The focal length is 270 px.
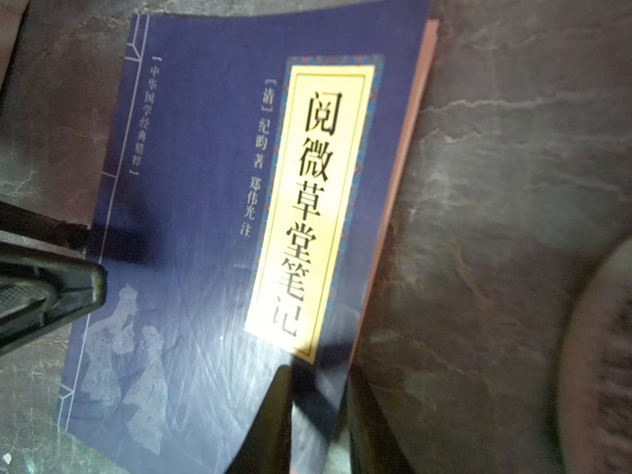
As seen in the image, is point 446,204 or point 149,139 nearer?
point 446,204

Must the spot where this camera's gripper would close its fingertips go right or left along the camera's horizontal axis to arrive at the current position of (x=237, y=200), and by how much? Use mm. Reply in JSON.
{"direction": "left", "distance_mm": 33}

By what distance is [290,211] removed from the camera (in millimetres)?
98

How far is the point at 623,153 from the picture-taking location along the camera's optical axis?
0.074 meters

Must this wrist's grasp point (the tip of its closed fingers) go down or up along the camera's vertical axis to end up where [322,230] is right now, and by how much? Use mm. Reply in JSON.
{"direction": "up", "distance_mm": 52}

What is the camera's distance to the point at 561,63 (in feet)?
0.259

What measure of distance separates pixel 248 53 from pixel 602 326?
0.144 metres

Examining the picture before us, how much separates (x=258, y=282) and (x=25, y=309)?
7.7cm

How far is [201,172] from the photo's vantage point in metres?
0.113

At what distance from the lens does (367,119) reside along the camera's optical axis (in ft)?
0.280

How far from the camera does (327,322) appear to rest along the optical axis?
95mm

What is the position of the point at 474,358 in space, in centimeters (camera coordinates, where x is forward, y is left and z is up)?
(8.7, -5.2, -3.7)

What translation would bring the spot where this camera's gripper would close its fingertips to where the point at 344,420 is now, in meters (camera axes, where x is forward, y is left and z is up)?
(0.004, -0.009, -0.015)

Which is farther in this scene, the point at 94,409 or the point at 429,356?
the point at 94,409

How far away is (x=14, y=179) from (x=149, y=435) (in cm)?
18.0

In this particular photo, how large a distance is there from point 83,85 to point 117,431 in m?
0.175

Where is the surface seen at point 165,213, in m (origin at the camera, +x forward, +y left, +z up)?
(0.121, 0.067, 0.010)

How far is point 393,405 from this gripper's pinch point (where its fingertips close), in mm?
27

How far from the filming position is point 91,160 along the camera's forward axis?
151 millimetres

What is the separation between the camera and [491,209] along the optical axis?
3.35 inches

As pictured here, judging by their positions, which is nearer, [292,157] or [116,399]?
[292,157]

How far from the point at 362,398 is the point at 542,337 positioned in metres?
0.058

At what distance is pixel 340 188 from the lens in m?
0.090

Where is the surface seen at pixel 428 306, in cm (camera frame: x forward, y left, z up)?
(9.2, -3.9, -2.2)

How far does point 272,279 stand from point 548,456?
0.101 meters
